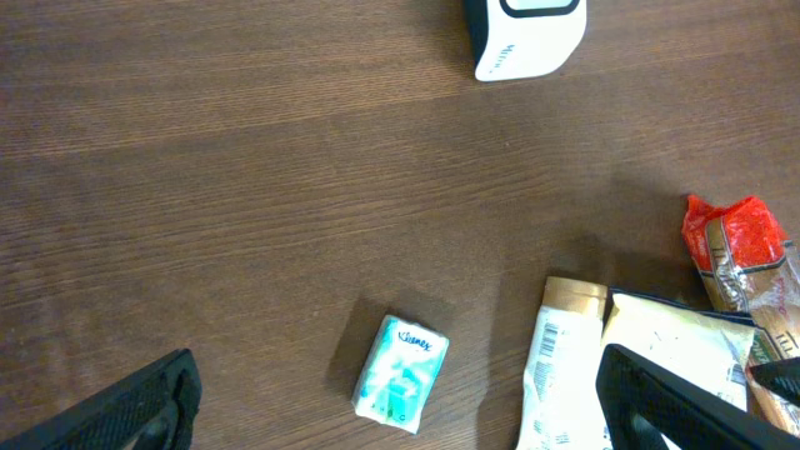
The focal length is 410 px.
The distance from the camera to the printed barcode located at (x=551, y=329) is 0.337m.
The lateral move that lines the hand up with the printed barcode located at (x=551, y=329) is 0.126m right.
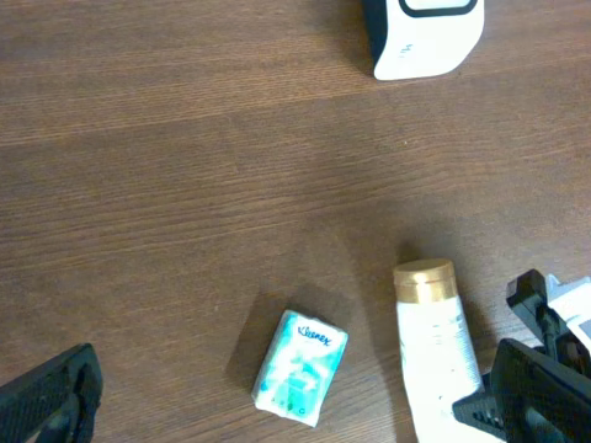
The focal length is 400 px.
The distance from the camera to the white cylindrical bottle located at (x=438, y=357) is 0.306m.
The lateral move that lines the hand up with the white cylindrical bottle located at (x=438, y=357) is 0.108m right.
